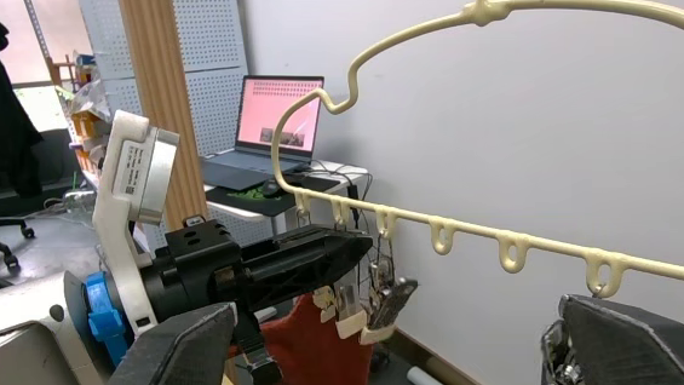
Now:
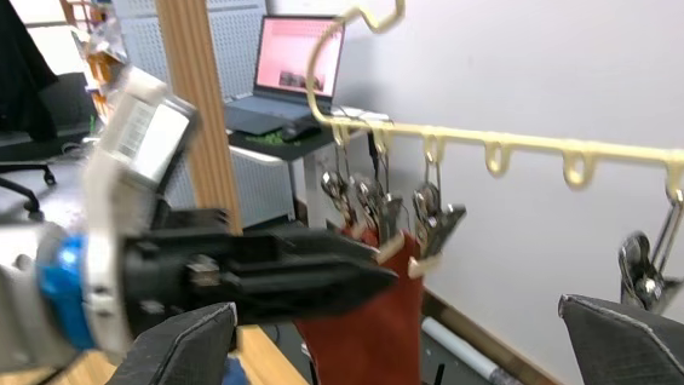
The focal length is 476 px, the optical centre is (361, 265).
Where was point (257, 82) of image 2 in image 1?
[238, 138]
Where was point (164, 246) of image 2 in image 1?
moved
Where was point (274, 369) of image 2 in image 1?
out of view
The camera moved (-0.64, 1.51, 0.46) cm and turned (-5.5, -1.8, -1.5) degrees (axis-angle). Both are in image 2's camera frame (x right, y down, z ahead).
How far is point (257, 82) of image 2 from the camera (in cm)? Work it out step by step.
Match in image 1: (238, 138)
Lens distortion: small
Without the rotation = (238, 138) rotated by (5.5, 1.8, 1.5) degrees = (254, 86)
Parallax in y = 86 - 82 = 4 px, too small to triangulate
Depth ≈ 145.0 cm
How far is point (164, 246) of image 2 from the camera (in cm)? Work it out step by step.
Match in image 1: it moved, so can't triangulate
Depth ≈ 18.1 cm
